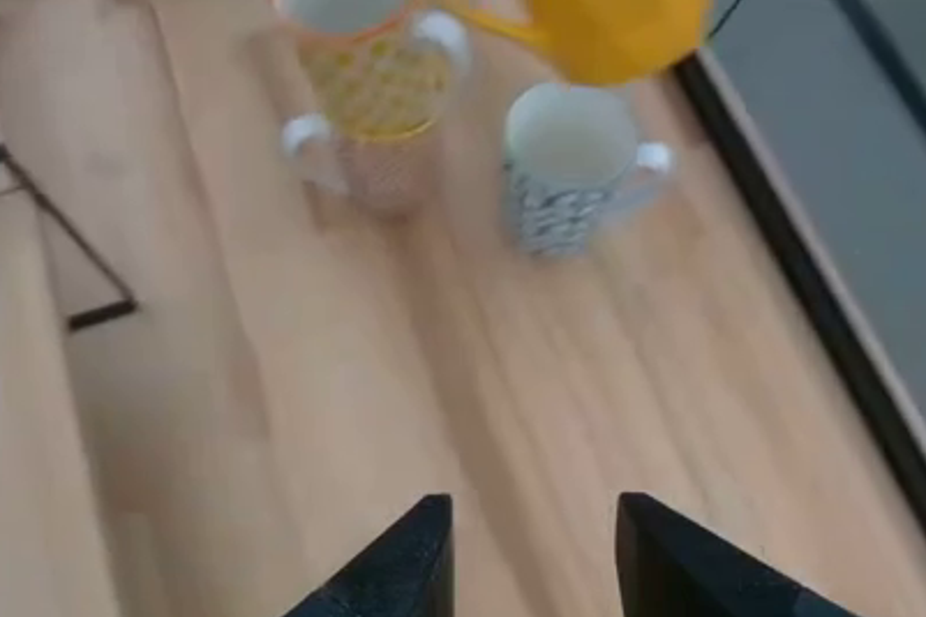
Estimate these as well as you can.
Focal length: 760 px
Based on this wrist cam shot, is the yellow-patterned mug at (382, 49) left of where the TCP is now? Yes.
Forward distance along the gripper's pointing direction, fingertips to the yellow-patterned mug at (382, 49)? Roughly 0.349 m.
